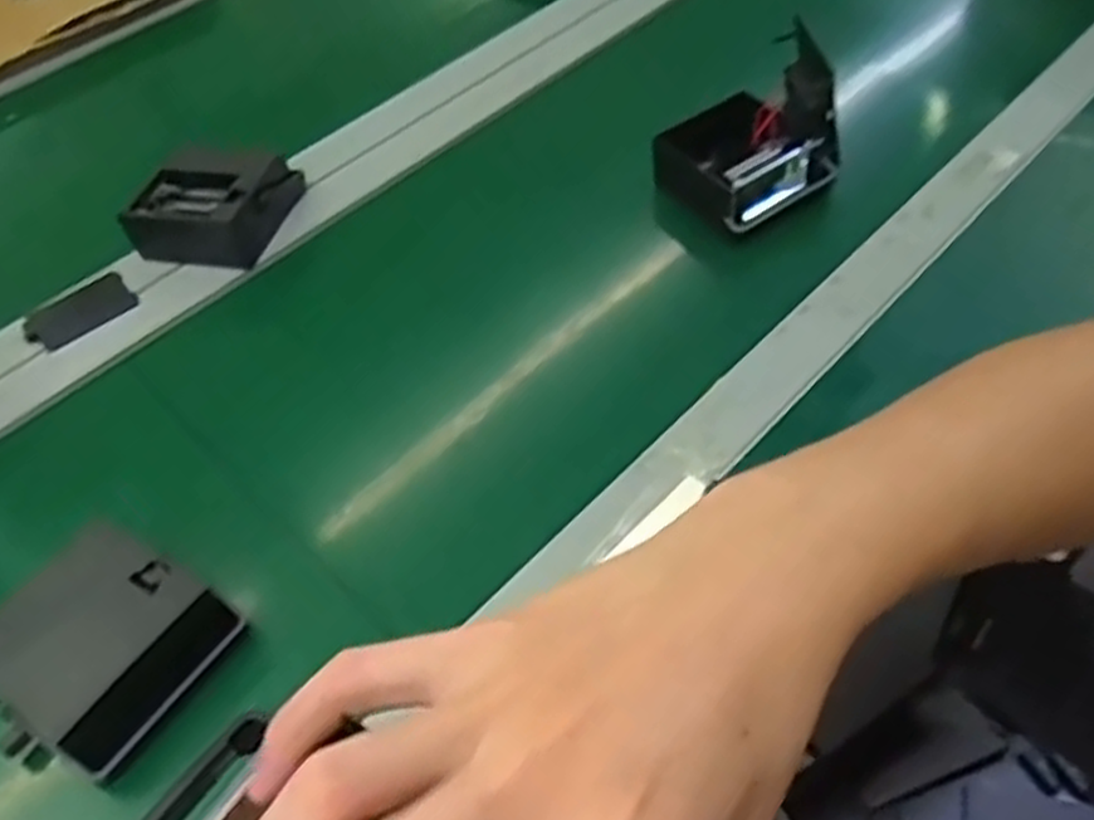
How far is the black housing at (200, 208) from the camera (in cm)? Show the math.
Opposite edges: (119, 220), (305, 183)
Physical size ≈ 13.0 cm
Size in pixels = √((305 - 119)² + (220 - 183)²) = 190 px
Focal length ≈ 950 px
Distance from the camera = focal length × physical size / size in pixels = 950 × 13.0 / 190 = 65.0 cm
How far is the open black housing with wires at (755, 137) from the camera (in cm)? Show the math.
Opposite edges: (666, 192), (826, 57)
Physical size ≈ 14.5 cm
Size in pixels = √((826 - 666)² + (192 - 57)²) = 209 px
Distance from the camera = focal length × physical size / size in pixels = 950 × 14.5 / 209 = 65.9 cm
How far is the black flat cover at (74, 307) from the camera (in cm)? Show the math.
Opposite edges: (26, 339), (127, 287)
Physical size ≈ 7.4 cm
Size in pixels = √((127 - 26)² + (339 - 287)²) = 114 px
Distance from the camera = focal length × physical size / size in pixels = 950 × 7.4 / 114 = 61.7 cm
